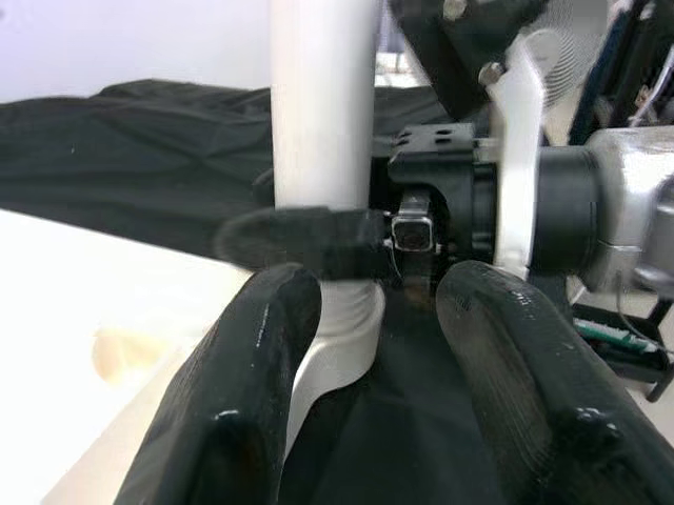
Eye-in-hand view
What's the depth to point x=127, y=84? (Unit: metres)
0.603 m or so.

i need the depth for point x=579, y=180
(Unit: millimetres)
136 mm or so.

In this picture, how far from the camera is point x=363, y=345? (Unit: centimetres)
19.2 cm or so.

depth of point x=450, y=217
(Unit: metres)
Roughly 0.132 m.

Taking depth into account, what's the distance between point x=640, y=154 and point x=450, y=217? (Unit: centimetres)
The distance is about 5.8 cm.

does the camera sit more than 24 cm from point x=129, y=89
yes

